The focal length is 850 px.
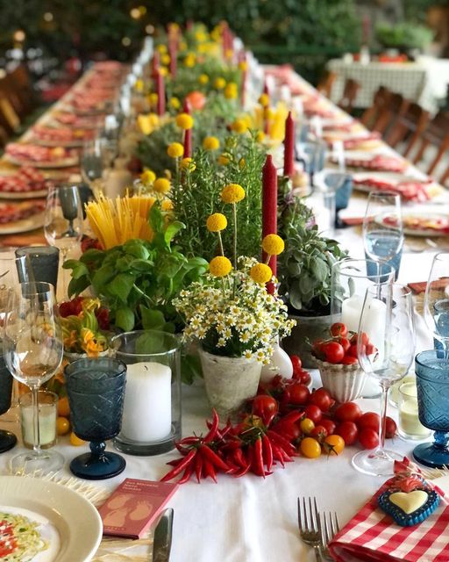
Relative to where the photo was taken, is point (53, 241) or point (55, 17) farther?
point (55, 17)

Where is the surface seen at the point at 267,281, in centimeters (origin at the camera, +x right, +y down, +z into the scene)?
(7, 0, 133)

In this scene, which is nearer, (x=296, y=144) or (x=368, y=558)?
(x=368, y=558)

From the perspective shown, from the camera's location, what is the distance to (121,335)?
54.8 inches

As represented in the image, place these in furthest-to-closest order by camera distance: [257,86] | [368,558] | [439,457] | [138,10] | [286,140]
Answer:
[138,10] > [257,86] > [286,140] > [439,457] > [368,558]

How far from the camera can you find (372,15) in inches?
566

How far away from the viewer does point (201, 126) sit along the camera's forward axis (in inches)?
112

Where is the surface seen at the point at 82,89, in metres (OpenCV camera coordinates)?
(-1.08, -1.47, 6.50)

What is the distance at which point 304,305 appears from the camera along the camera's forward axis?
1673 millimetres

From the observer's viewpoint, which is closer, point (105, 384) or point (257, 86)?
point (105, 384)

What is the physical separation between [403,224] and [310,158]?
535 mm

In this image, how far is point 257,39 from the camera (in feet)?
39.2

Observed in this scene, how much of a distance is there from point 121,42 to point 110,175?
32.0 ft

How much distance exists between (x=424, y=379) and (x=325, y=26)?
36.8 ft

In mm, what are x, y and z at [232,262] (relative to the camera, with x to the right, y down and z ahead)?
(16, -37, 1668)

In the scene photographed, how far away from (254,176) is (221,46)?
19.0ft

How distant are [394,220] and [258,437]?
3.37ft

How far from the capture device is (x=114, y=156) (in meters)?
3.13

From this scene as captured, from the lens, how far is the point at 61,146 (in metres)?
4.12

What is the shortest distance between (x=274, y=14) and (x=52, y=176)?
908 centimetres

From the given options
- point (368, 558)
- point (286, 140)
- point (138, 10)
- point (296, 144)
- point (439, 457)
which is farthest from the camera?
point (138, 10)

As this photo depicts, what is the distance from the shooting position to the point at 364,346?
4.17 feet

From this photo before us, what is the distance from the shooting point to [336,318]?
164 centimetres
